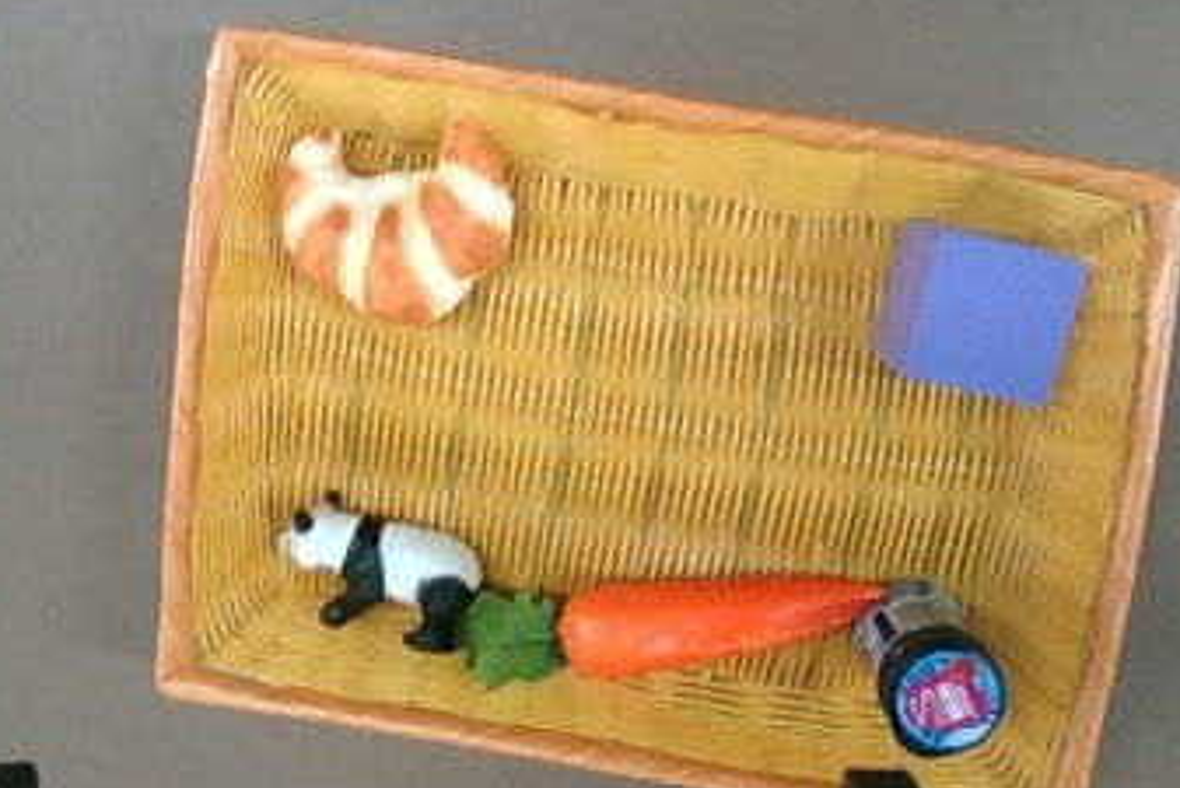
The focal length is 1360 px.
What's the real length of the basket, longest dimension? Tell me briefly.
Around 40.0 cm long.
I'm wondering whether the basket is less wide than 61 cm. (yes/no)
Yes.
